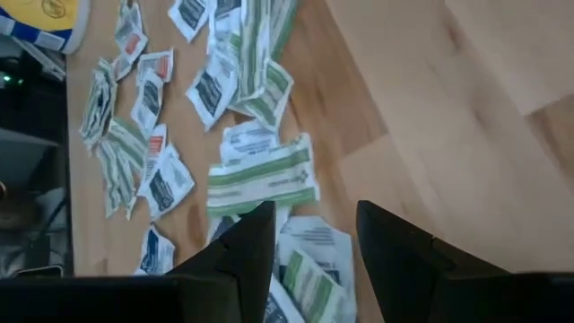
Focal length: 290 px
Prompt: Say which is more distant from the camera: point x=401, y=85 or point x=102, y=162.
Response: point x=102, y=162

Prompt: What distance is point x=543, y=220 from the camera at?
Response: about 95 mm

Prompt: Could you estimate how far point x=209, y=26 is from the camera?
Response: about 224 mm

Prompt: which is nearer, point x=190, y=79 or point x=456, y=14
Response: point x=456, y=14

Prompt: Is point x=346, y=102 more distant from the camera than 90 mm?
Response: yes

